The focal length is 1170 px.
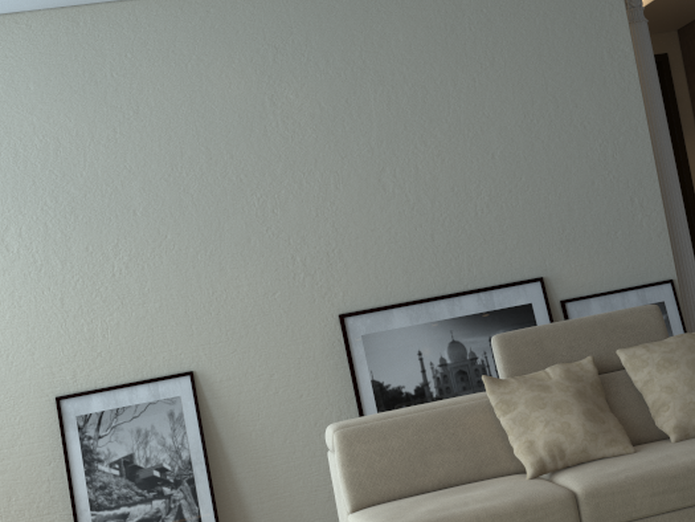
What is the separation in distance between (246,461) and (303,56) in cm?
221

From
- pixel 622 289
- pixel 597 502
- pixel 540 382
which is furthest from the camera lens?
pixel 622 289

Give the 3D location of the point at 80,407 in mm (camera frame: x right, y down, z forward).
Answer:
(-1364, 748, 6166)

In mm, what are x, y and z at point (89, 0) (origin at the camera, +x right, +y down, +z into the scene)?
(-1353, -1370, 6262)

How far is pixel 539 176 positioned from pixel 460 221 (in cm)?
54

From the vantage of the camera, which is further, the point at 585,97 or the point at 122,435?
the point at 585,97

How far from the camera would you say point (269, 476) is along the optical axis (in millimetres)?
6319

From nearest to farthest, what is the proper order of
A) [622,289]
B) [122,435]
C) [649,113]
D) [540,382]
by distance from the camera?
1. [540,382]
2. [122,435]
3. [622,289]
4. [649,113]

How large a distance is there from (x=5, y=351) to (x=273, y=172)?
1653 mm

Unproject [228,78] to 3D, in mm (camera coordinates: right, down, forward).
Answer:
(-643, -988, 6409)

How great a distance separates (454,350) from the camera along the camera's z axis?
644cm

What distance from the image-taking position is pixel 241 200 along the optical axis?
20.9ft

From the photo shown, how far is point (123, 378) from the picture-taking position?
6235 millimetres

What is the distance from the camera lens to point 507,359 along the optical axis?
197 inches

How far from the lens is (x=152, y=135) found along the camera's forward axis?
633 cm

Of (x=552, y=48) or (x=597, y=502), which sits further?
(x=552, y=48)

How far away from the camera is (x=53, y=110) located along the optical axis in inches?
246

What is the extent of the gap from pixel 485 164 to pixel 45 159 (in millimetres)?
2373

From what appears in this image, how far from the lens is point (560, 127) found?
6685 mm

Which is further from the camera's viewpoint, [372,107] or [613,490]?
[372,107]

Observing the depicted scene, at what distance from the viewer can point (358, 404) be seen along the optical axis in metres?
6.30

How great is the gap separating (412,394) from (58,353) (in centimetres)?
186

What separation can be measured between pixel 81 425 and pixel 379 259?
1782 mm
